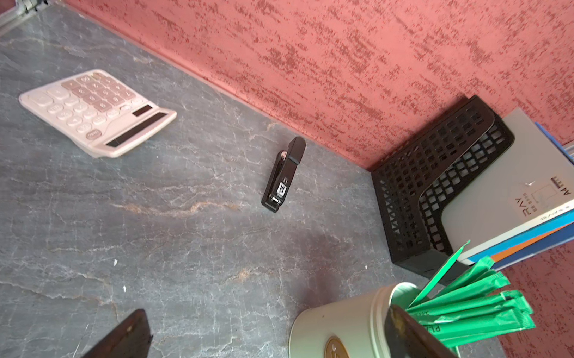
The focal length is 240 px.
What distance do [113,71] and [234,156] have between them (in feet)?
0.766

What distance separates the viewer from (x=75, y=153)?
27.4 cm

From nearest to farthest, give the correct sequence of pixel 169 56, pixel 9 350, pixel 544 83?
pixel 9 350
pixel 169 56
pixel 544 83

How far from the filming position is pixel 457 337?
9.52 inches

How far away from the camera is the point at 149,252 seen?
0.881ft

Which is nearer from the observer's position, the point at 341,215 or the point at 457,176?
the point at 341,215

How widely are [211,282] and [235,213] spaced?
0.106 m

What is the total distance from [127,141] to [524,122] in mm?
706

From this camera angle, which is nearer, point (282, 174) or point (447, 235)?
point (282, 174)

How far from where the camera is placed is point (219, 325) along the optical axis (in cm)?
27.4

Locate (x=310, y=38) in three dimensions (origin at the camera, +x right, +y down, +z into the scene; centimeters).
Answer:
(4.2, -25.2, 46.7)

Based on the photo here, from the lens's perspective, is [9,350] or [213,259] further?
[213,259]

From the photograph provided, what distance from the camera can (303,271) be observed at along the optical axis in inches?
15.26

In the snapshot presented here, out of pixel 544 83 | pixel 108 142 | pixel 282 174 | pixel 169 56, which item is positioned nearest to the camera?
pixel 108 142

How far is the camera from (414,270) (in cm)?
56.1

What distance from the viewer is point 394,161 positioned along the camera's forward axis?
2.141 ft

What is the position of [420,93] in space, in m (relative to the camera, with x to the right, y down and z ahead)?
(0.292, -0.177, 0.559)

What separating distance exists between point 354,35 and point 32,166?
1.719 ft

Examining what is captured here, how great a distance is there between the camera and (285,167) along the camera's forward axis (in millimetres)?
426

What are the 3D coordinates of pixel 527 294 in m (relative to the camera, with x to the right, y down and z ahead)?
(0.630, 0.287, 0.679)

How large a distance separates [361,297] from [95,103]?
0.403m

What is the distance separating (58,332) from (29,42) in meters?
0.368

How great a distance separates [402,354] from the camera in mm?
86
